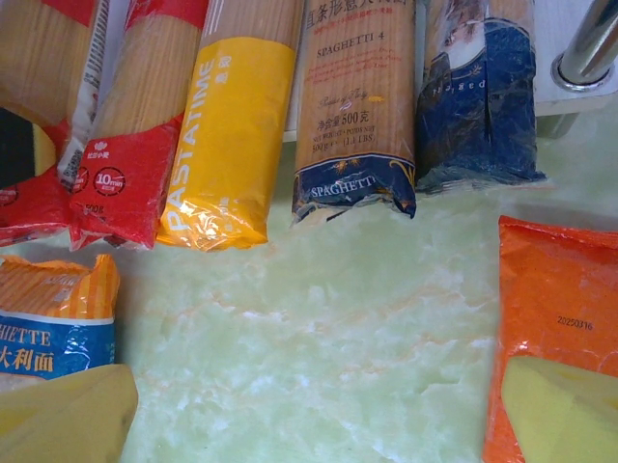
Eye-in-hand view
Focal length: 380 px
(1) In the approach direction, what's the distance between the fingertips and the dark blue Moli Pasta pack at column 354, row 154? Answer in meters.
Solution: About 0.14 meters.
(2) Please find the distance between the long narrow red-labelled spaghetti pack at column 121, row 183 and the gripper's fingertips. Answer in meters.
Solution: About 0.23 meters.
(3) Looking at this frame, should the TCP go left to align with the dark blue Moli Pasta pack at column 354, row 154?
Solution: No.
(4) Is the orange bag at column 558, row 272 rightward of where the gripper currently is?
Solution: Yes.
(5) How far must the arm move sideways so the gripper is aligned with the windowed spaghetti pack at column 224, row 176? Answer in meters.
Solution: Left by 0.06 meters.
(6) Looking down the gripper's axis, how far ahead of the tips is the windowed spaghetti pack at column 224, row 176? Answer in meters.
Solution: About 0.17 meters.
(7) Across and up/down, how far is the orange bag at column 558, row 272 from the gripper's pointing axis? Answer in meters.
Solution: Right by 0.14 meters, then down by 0.04 meters.
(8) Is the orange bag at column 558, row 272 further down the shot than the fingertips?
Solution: No.
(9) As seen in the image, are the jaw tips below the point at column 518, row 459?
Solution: No.
